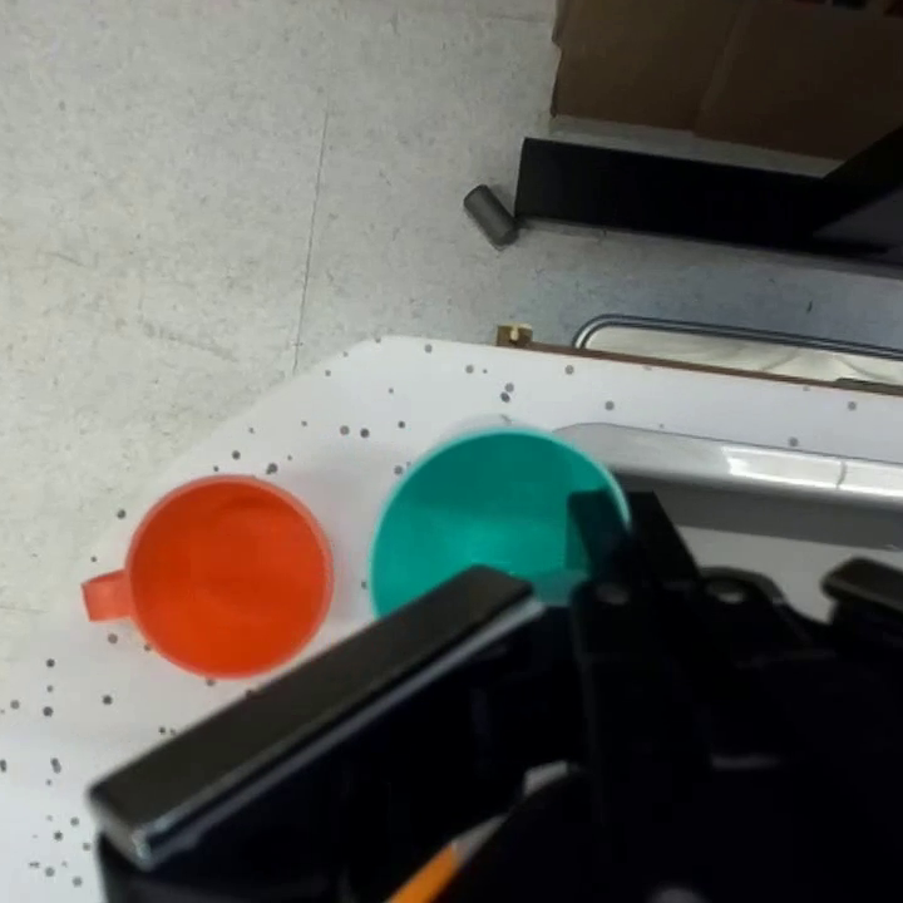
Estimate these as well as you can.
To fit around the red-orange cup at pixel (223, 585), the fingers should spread 6 centimeters.
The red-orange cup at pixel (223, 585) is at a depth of 28 centimeters.
